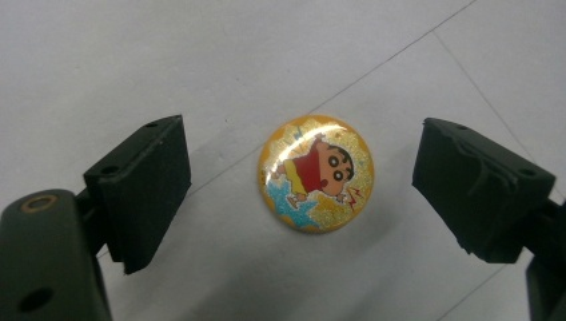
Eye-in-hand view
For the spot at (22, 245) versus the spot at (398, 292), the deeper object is the spot at (398, 292).
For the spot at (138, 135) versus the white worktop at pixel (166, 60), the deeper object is the white worktop at pixel (166, 60).
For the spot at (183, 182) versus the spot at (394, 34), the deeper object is the spot at (394, 34).
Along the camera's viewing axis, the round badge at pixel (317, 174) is 10.8cm out.
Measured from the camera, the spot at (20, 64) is 11.4cm away.
